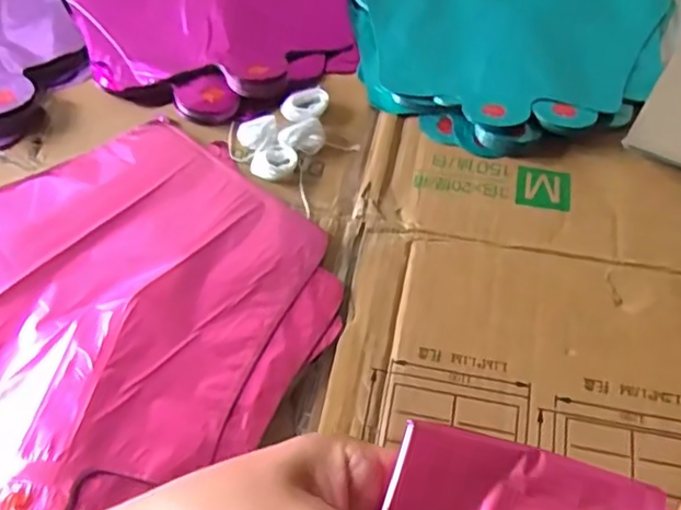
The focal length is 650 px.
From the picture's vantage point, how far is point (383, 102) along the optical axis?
0.463m

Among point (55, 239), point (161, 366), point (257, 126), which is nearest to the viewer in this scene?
point (161, 366)

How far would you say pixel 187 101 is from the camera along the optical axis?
18.04 inches

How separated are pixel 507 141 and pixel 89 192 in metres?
0.272

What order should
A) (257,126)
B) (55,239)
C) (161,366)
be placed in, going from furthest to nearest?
(257,126) → (55,239) → (161,366)

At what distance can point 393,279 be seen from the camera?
1.246ft

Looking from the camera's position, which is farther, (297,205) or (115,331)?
(297,205)

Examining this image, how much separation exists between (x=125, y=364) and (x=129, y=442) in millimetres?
43

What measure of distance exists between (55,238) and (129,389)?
0.377 feet

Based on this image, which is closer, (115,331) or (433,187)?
(115,331)

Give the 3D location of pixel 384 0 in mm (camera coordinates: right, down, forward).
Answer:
(35, -203, 526)

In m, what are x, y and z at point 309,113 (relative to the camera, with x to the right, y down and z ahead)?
(-0.021, -0.097, 0.447)

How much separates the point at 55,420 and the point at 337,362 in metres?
0.146

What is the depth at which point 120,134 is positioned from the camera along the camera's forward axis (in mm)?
451

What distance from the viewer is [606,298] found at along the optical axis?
1.208 feet

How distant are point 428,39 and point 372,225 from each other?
177 millimetres

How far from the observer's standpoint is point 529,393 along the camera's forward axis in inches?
13.37

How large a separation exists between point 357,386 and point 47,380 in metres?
0.162

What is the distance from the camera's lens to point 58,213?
0.404m

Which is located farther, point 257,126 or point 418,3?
point 418,3

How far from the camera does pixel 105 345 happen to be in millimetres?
345

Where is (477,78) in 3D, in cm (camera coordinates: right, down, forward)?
(9.6, -12.4, 46.1)

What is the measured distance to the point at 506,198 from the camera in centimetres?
41.3
